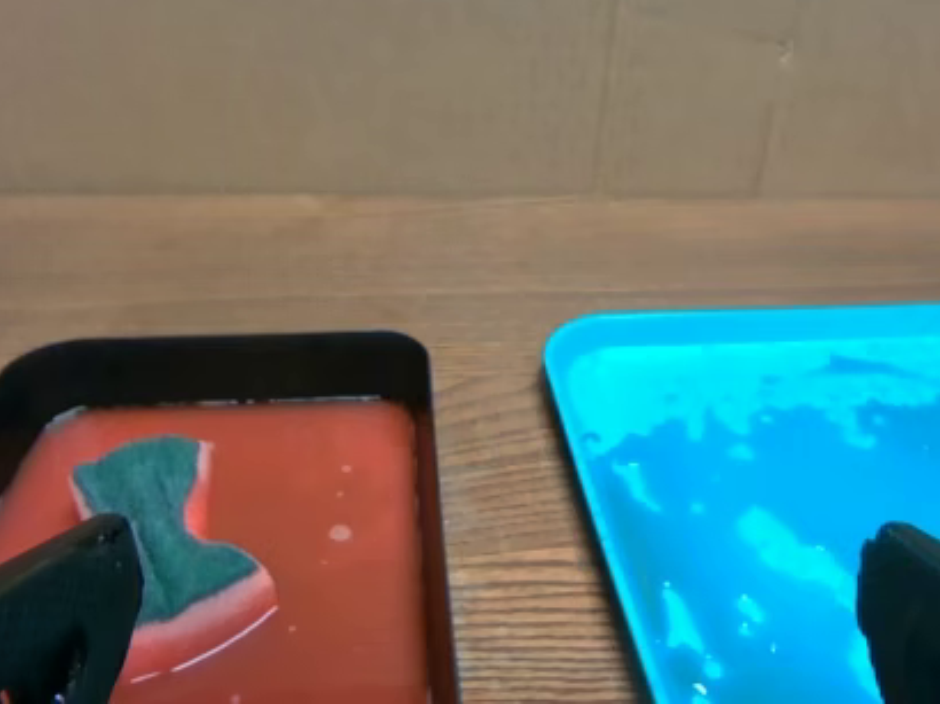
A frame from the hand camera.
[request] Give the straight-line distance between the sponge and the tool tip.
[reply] 19.2 cm
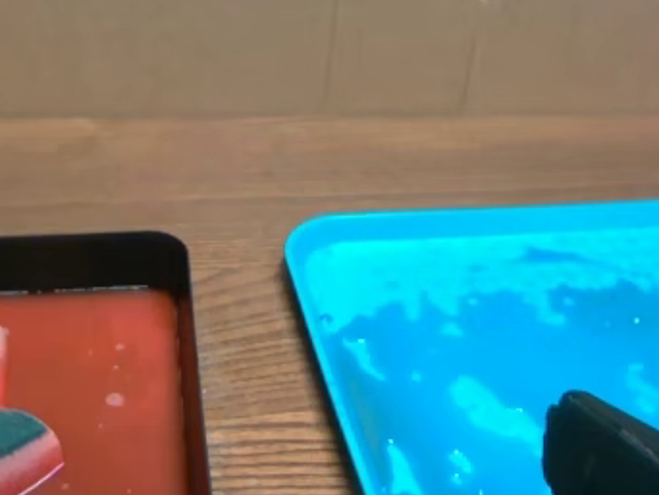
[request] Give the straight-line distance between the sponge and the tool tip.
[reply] 19.2 cm
